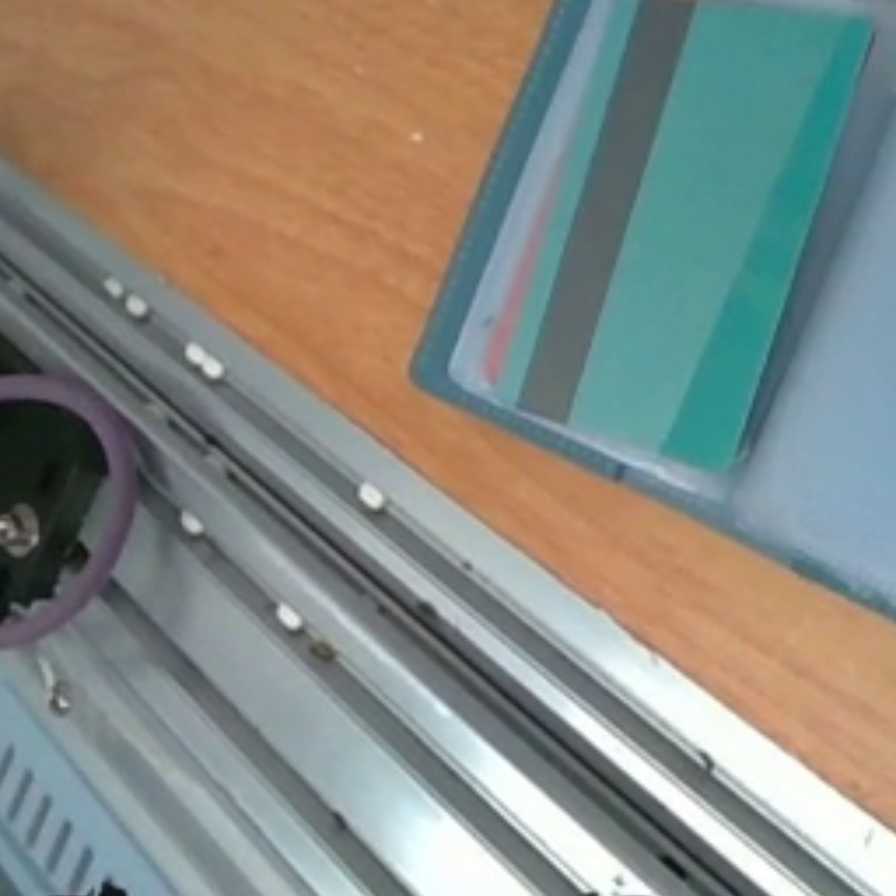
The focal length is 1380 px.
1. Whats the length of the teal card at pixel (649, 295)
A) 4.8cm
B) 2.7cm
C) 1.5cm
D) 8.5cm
D) 8.5cm
